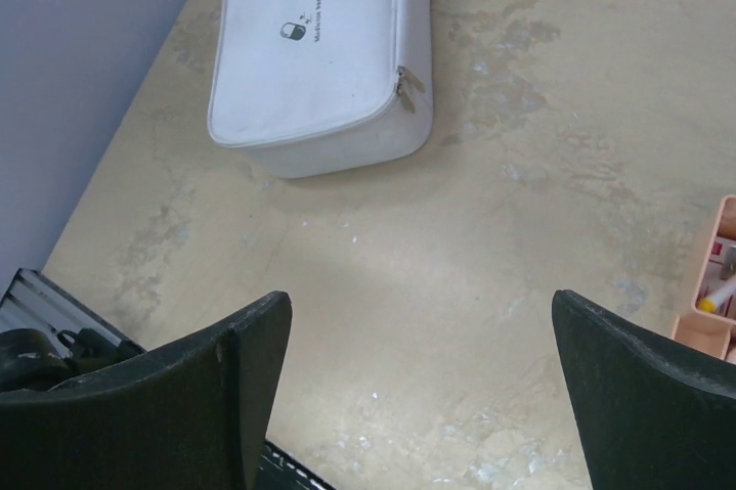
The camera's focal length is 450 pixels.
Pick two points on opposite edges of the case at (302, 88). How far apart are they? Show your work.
Actual size ≈ 24.4 cm
Edge pixels: (212, 88), (431, 88)
Size in the image = 431 - 212 = 219 px
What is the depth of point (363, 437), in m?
0.434
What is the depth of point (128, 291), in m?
0.592
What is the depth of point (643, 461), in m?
0.089
